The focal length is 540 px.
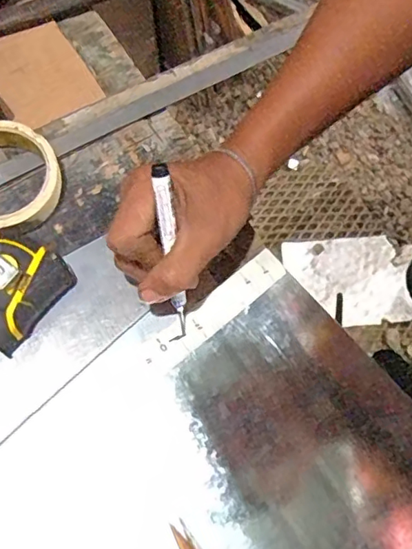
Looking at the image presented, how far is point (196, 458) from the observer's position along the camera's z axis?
14.52 inches

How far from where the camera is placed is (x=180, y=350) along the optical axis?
1.277 feet

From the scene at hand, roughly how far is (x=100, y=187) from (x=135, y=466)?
0.689 ft

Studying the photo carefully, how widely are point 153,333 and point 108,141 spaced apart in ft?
0.568

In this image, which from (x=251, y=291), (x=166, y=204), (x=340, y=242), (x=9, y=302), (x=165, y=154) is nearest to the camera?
(x=166, y=204)

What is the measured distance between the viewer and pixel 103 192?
434 millimetres

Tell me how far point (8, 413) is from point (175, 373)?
116 millimetres

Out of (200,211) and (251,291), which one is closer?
(200,211)

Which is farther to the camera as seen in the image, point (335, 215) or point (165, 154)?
point (335, 215)

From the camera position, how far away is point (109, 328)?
39.2 centimetres

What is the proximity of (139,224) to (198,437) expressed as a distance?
146 mm

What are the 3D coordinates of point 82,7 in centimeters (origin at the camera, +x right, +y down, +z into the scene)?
(-12.8, -27.8, 51.7)

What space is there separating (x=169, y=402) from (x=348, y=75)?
10.27 inches

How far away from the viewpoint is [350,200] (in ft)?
4.478

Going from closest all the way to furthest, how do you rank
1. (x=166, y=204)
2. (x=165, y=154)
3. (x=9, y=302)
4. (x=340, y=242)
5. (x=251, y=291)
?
(x=166, y=204) → (x=9, y=302) → (x=251, y=291) → (x=165, y=154) → (x=340, y=242)

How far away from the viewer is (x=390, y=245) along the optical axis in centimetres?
131.6

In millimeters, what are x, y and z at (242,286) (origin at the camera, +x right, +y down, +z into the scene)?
(26, 7, 408)

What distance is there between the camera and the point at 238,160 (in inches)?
14.59

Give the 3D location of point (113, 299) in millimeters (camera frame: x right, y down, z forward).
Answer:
(-69, 17, 400)

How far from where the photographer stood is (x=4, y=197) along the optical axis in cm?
43.1

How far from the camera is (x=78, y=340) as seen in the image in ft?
1.274

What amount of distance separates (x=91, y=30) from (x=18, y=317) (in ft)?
0.991

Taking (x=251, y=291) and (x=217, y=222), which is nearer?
(x=217, y=222)
